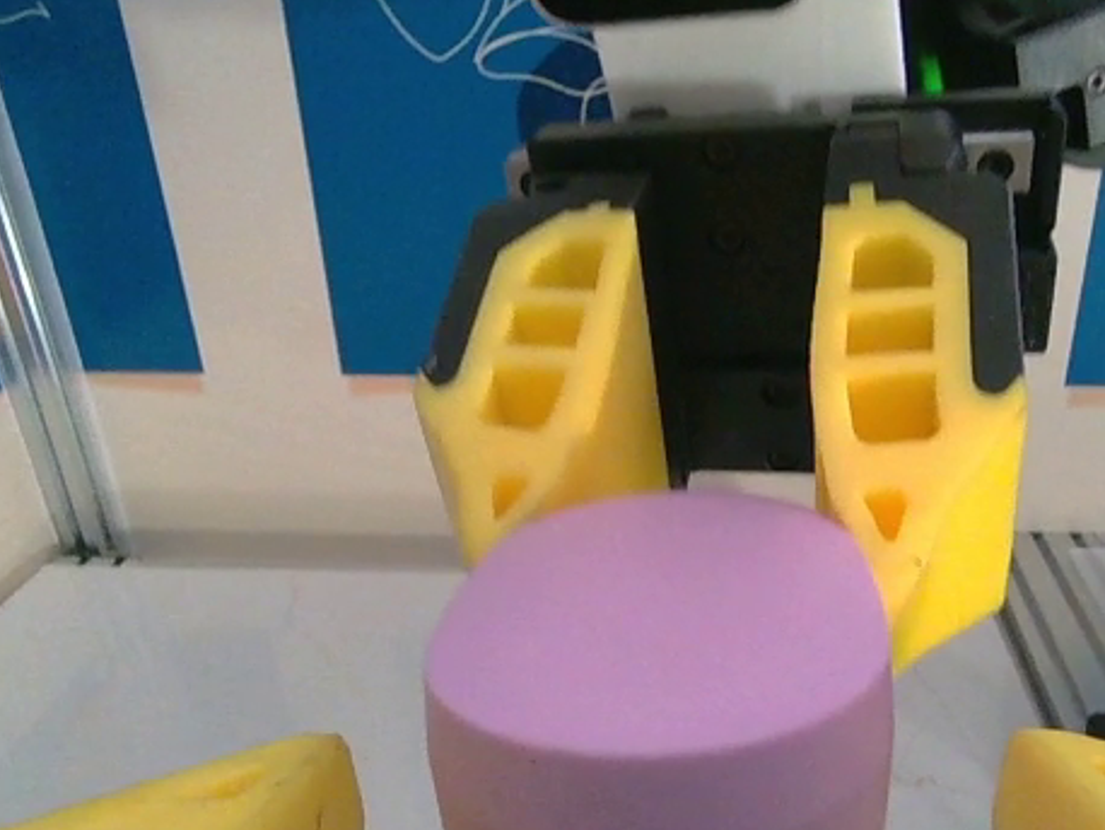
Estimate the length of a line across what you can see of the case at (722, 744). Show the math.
True span ~ 3.9 cm
Edges: (428, 744), (891, 744)
Apparent span = 891 - 428 = 463 px
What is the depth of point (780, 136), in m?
0.15
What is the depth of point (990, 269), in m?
0.12
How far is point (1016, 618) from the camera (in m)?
0.64
